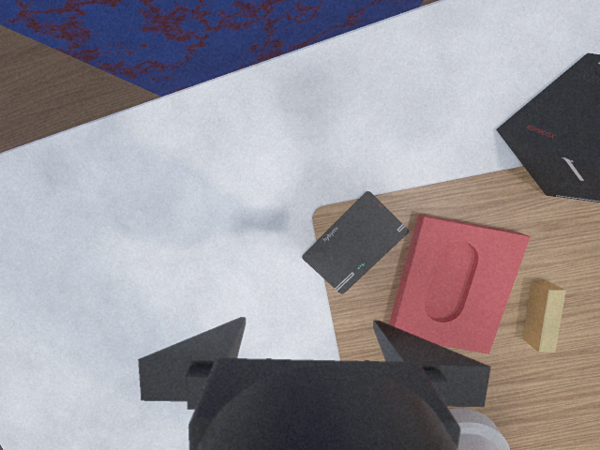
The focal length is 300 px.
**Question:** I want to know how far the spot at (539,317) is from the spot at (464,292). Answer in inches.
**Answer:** 2.6 in

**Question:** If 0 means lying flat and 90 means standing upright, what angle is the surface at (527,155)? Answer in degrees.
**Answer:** 90°

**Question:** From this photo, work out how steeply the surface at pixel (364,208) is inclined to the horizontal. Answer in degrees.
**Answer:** 0°

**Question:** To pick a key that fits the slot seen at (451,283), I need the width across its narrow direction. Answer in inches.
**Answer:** 1.4 in

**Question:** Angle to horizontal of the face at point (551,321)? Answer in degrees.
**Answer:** 0°

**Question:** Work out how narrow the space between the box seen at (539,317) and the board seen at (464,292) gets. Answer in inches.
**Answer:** 1.0 in

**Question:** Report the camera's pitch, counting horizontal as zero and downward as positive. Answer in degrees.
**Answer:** 78°

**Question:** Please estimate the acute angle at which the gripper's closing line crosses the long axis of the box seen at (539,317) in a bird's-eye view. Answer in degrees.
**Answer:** 87°

